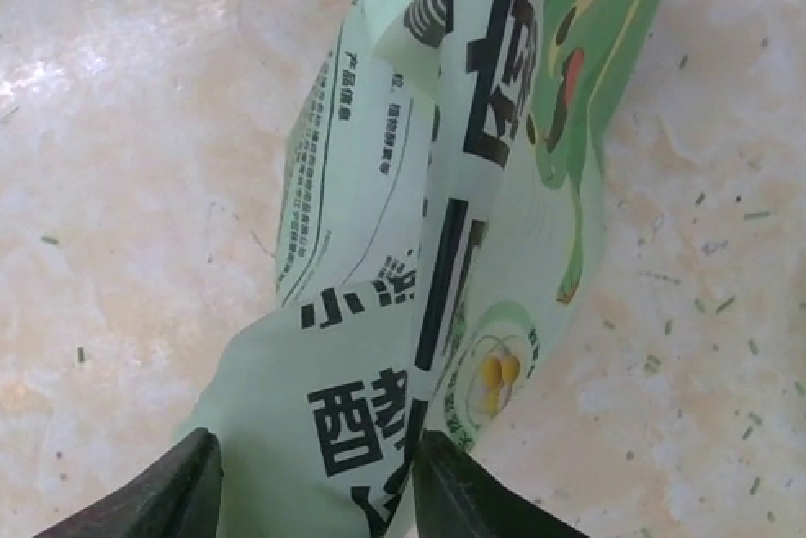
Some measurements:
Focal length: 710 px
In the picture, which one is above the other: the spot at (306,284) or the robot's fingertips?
The spot at (306,284) appears above the robot's fingertips in the picture.
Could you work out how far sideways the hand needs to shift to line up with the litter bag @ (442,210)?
Maybe 0.021m to the right.
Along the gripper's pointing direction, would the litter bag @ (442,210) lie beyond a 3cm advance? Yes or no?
no
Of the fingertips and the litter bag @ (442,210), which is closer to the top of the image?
The litter bag @ (442,210) is nearer the top of the image than the fingertips.
